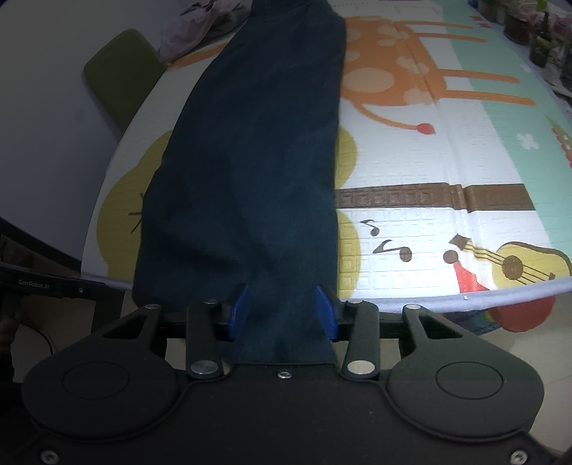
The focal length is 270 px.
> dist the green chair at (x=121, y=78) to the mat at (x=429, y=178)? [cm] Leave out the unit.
150.9
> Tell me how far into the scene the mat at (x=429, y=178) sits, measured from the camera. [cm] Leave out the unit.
26.0
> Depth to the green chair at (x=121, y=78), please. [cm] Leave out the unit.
105.2
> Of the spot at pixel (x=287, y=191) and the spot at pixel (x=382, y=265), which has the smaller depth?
spot at pixel (x=382, y=265)
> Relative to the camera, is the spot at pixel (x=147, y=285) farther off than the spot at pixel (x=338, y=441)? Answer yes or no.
yes
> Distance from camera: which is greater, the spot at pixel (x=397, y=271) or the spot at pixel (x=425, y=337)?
spot at pixel (x=397, y=271)
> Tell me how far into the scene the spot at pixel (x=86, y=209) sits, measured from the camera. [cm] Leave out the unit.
109.3
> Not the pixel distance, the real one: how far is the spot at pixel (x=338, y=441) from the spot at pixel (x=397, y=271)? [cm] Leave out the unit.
22.4
